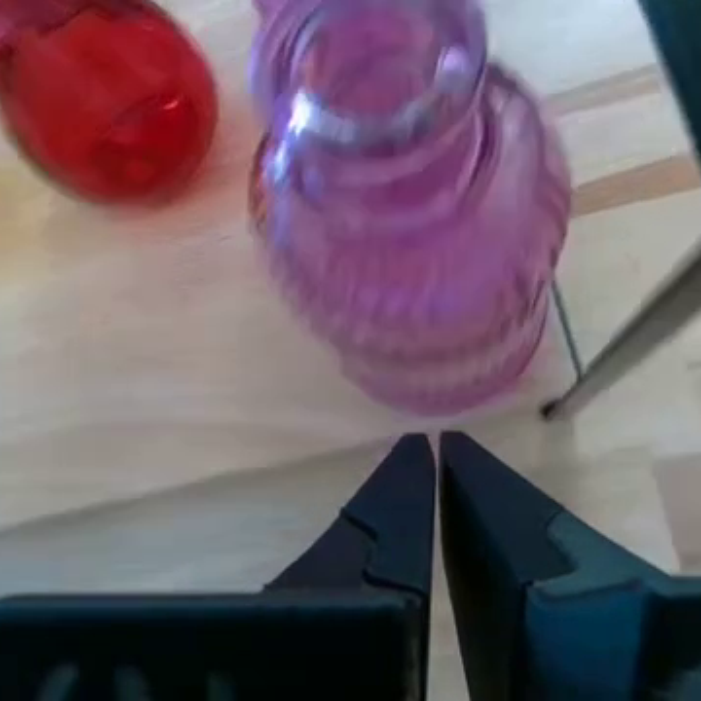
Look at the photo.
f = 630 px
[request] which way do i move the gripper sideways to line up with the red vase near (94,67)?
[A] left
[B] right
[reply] A
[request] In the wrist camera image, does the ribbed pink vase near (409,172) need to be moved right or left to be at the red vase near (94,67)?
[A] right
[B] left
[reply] B
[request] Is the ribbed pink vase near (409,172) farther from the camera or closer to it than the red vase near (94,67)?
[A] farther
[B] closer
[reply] B
